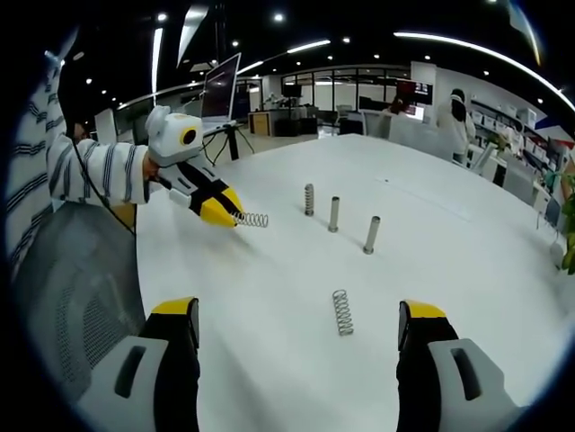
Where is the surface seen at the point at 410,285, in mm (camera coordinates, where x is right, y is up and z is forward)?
(150, -86, 206)

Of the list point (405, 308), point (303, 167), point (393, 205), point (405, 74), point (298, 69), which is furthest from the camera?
point (298, 69)

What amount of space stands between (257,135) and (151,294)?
17.437 ft

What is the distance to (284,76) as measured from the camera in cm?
518.3

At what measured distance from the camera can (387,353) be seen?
0.141 metres

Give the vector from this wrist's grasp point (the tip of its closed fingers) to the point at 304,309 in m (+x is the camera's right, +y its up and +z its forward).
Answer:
(0.006, -0.037, 0.070)

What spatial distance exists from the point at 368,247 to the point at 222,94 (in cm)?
64.3

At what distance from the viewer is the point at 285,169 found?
54.8 cm

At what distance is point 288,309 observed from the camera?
0.643 ft

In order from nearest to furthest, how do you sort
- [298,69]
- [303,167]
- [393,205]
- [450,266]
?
[450,266], [393,205], [303,167], [298,69]

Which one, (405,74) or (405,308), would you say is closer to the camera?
(405,308)

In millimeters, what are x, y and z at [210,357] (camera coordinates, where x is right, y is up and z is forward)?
(-86, -140, 142)

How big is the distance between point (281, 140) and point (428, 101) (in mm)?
3250

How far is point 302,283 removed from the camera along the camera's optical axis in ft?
0.740

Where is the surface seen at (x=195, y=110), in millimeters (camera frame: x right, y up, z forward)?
(-3159, 3469, 4697)

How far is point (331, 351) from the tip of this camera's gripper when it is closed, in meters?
0.078

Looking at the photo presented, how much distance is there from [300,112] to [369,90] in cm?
231.3

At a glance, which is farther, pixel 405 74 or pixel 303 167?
pixel 405 74

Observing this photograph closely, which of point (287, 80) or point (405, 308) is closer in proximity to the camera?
point (405, 308)

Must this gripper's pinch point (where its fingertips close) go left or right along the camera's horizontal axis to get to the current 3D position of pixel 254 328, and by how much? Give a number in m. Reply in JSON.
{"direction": "left", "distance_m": 0.047}

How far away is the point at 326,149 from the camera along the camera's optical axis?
0.735 metres

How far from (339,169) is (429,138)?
2.862ft

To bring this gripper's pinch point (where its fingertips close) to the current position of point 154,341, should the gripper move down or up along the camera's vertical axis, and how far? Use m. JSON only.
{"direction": "up", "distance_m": 0.017}

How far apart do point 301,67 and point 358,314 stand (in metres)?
6.966

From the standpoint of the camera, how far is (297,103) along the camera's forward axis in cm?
465.8

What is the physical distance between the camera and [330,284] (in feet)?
0.724

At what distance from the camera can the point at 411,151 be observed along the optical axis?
79.7cm
